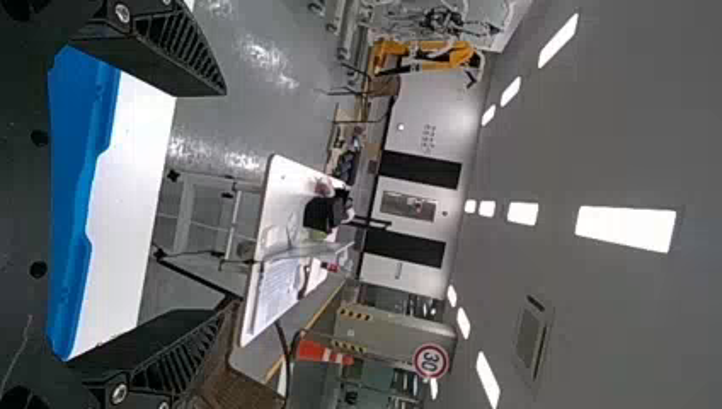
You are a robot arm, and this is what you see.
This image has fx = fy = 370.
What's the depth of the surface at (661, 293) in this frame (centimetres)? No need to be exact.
about 222 centimetres
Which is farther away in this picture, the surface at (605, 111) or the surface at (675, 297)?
the surface at (605, 111)
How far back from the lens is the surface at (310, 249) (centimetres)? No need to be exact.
about 138 centimetres
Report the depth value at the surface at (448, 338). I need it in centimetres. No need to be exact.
about 746 centimetres
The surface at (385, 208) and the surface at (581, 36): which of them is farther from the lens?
the surface at (385, 208)
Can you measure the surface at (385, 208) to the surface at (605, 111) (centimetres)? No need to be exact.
about 652 centimetres
